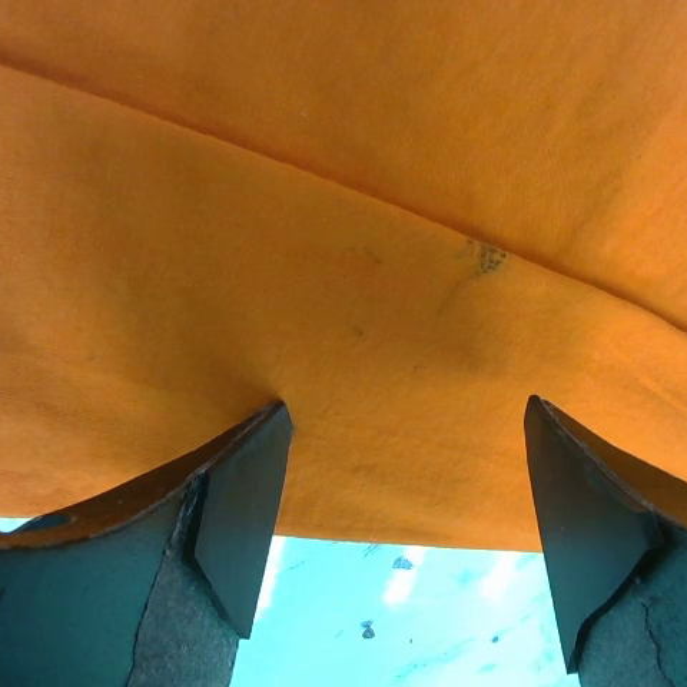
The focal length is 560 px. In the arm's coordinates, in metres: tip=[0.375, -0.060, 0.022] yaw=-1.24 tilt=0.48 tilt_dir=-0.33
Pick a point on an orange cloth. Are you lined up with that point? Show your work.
Orange cloth: at (395, 218)
Going straight down, the gripper lands at: (391, 394)
Gap right in the image: about 0.001 m
Gap up in the image: about 0.052 m
Image right, in the arm's axes = (cos(yaw), sin(yaw)) = (cos(-1.24), sin(-1.24)) = (0.325, -0.946)
Image up, in the arm's axes = (-sin(yaw), cos(yaw)) = (0.946, 0.325)
Move = gap right * image right + gap up * image up = 0.001 * (0.325, -0.946) + 0.052 * (0.946, 0.325) = (0.050, 0.016) m
Target = tip + move = (0.375, -0.060) + (0.050, 0.016) = (0.425, -0.044) m
Distance to move = sqrt(0.050^2 + 0.016^2) = 0.052 m
Lined up (within 0.02 m)? 0.052 >= 0.02, so no
